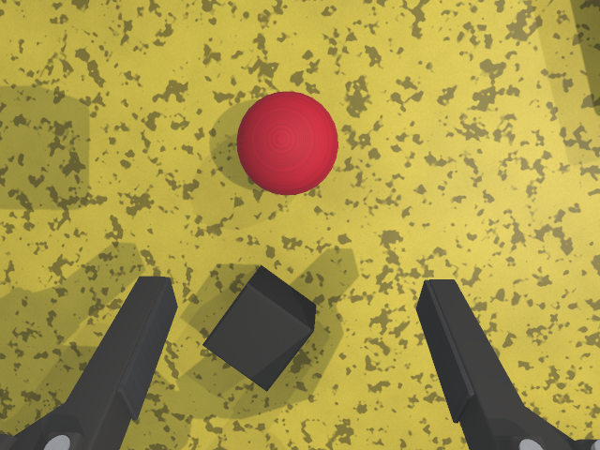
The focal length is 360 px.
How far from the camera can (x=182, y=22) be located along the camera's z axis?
0.523 feet

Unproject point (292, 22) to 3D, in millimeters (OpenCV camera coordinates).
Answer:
(-3, -87, 156)

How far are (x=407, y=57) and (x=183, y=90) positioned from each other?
99 mm

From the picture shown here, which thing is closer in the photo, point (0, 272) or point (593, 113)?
point (593, 113)

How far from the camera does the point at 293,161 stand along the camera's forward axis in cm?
12.5

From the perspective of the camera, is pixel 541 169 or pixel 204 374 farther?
pixel 204 374

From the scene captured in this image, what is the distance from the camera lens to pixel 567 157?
0.154 meters

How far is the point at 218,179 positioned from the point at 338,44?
7.9 cm

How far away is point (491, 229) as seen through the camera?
0.525 ft

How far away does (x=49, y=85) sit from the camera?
167 mm

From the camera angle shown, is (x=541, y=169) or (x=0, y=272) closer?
(x=541, y=169)

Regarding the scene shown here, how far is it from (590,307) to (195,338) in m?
0.182

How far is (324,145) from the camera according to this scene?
0.129 m

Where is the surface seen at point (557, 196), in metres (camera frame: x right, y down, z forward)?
(0.111, -0.012, 0.156)

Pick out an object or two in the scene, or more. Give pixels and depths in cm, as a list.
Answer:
- block [263, 328]: 14.0 cm
- ball [287, 142]: 12.3 cm

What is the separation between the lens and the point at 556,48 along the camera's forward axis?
149mm

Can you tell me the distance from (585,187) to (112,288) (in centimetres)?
22.1

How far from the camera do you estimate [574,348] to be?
163 millimetres
